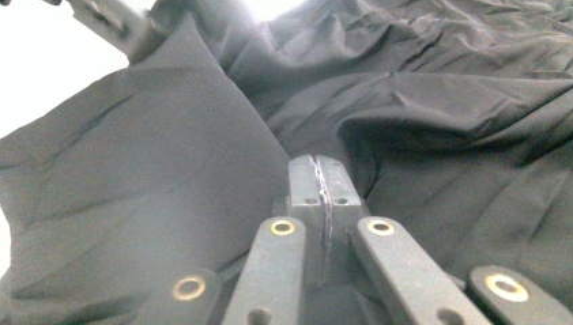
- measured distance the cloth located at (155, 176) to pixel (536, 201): 173 millimeters
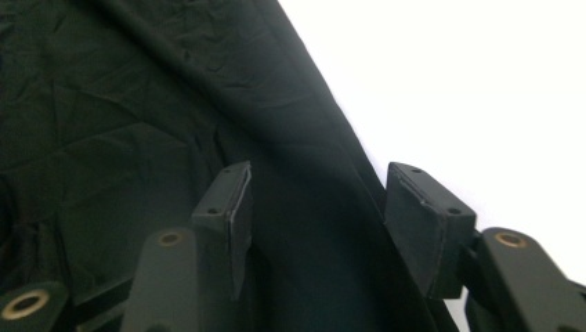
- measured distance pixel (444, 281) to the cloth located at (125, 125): 186 millimeters
